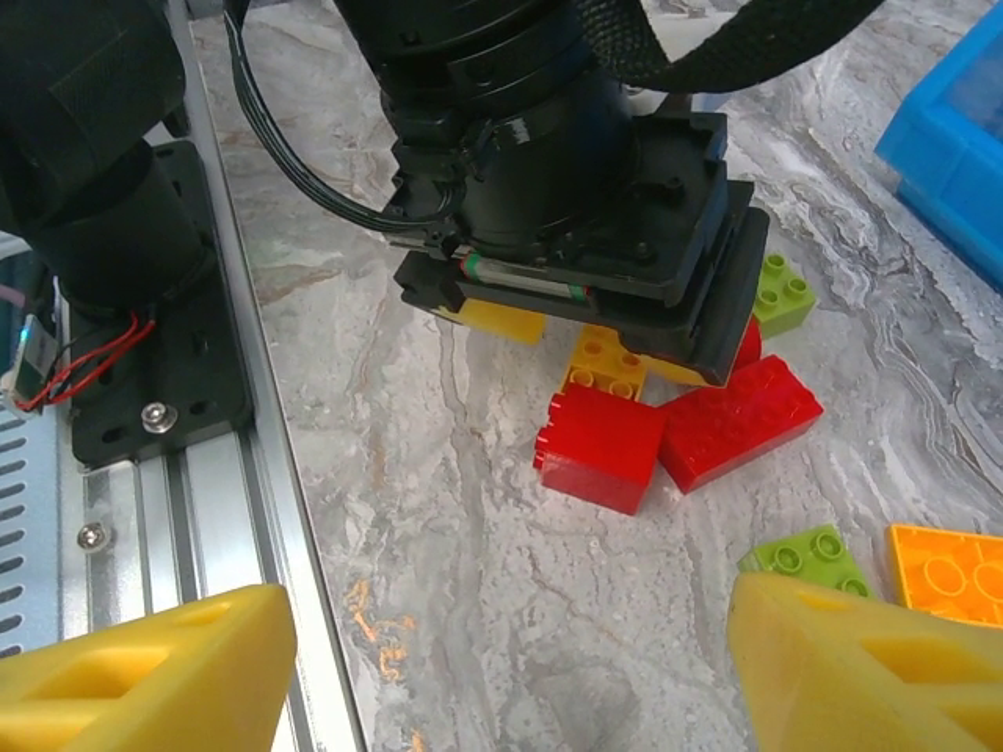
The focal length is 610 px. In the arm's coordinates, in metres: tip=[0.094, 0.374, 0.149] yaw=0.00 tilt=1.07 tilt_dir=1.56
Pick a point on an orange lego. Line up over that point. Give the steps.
Orange lego: at (948, 572)
Spot straight below the gripper: (510, 718)
Offset right in the image ≈ 0.150 m
Offset up in the image ≈ 0.038 m
Image right, in the arm's axes = (cos(yaw), sin(yaw)) = (cos(0.00), sin(0.00)) = (1.000, 0.000)
Image up, in the arm's axes = (-sin(yaw), cos(yaw)) = (0.000, 1.000)
Move = offset right × image right + offset up × image up = 0.150 × (1.000, 0.000) + 0.038 × (0.000, 1.000) = (0.150, 0.038) m
New position = tip + move = (0.094, 0.374) + (0.150, 0.038) = (0.244, 0.412) m
Length of the move = √(0.150² + 0.038²) = 0.155 m
Lined up already (within 0.02 m)? 0.155 ≥ 0.02, so no
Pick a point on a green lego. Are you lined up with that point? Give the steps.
Green lego: at (817, 556)
Spot straight below the gripper: (510, 718)
Offset right in the image ≈ 0.107 m
Offset up in the image ≈ 0.044 m
Image right, in the arm's axes = (cos(yaw), sin(yaw)) = (cos(0.00), sin(0.00)) = (1.000, 0.000)
Image up, in the arm's axes = (-sin(yaw), cos(yaw)) = (0.000, 1.000)
Move = offset right × image right + offset up × image up = 0.107 × (1.000, 0.000) + 0.044 × (0.000, 1.000) = (0.107, 0.044) m
New position = tip + move = (0.094, 0.374) + (0.107, 0.044) = (0.201, 0.418) m
Length of the move = √(0.107² + 0.044²) = 0.116 m
Lined up (within 0.02 m)? 0.116 ≥ 0.02, so no
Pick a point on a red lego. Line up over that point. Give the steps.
Red lego: at (597, 447)
Spot straight below the gripper: (510, 718)
Offset right in the image ≈ 0.033 m
Offset up in the image ≈ 0.082 m
Image right, in the arm's axes = (cos(yaw), sin(yaw)) = (cos(0.00), sin(0.00)) = (1.000, 0.000)
Image up, in the arm's axes = (-sin(yaw), cos(yaw)) = (0.000, 1.000)
Move = offset right × image right + offset up × image up = 0.033 × (1.000, 0.000) + 0.082 × (0.000, 1.000) = (0.033, 0.082) m
New position = tip + move = (0.094, 0.374) + (0.033, 0.082) = (0.127, 0.456) m
Length of the move = √(0.033² + 0.082²) = 0.088 m
Lined up already (within 0.02 m)? 0.088 ≥ 0.02, so no
